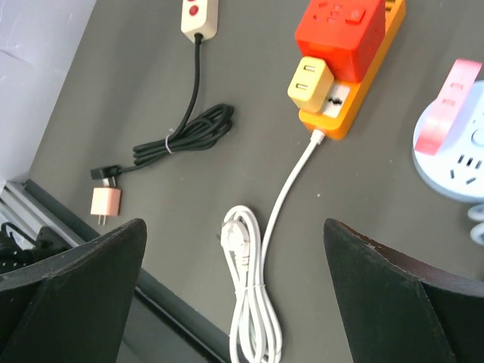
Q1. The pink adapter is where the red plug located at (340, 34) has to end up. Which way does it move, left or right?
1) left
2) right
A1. 1)

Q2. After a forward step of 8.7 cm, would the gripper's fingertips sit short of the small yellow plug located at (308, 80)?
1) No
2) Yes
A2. 2)

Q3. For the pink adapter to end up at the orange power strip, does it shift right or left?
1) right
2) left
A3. 1)

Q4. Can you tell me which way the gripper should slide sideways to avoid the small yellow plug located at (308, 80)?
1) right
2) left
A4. 2)

